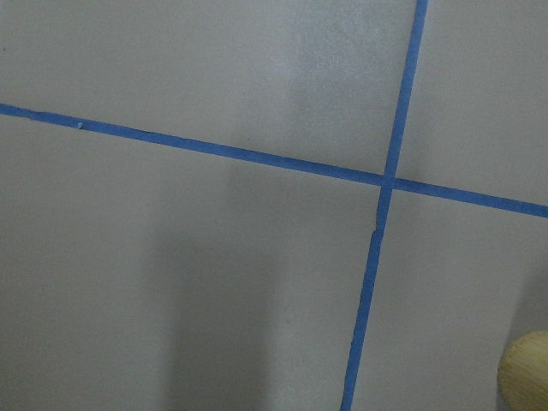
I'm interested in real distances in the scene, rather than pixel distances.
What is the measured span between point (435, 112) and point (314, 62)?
0.12 metres

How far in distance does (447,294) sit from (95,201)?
12.93 inches

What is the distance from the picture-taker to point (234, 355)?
1.157 ft

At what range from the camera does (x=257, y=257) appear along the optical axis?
0.36 metres

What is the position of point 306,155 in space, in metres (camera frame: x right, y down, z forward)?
(0.029, -0.044, 0.361)

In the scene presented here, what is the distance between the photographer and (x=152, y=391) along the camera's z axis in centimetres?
35.4

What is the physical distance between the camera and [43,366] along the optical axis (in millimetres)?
360

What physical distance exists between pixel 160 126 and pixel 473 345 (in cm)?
34.1

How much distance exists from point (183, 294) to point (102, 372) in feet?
0.33

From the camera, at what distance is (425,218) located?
1.155 ft

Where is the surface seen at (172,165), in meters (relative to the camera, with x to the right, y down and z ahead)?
(-0.095, -0.036, 0.366)

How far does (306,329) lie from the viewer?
351 mm

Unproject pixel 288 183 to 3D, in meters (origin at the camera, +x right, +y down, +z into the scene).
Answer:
(0.013, -0.019, 0.360)

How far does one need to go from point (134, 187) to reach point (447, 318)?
0.30 metres

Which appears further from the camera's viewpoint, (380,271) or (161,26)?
(161,26)

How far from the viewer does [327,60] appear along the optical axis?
1.198ft

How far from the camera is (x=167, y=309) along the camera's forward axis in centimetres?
35.8

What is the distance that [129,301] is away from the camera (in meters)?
0.36

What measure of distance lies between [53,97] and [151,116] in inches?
3.81
